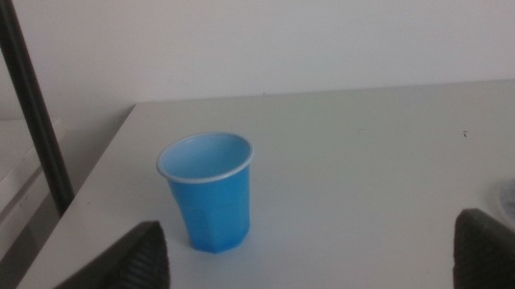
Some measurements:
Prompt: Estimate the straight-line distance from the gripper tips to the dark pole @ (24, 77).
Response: 14.8 in.

